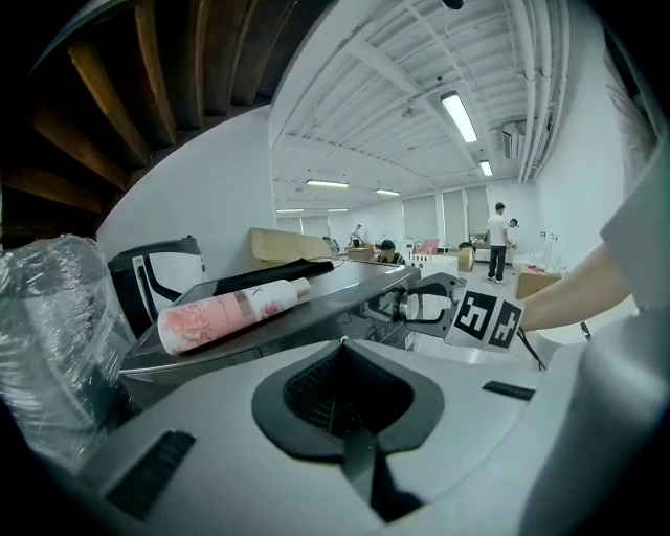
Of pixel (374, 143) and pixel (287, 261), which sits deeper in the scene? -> Pixel (374, 143)
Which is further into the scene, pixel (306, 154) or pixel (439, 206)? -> Pixel (439, 206)
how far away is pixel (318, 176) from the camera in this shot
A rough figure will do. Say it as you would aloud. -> Twelve feet
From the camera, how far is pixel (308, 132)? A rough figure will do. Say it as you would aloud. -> Six feet
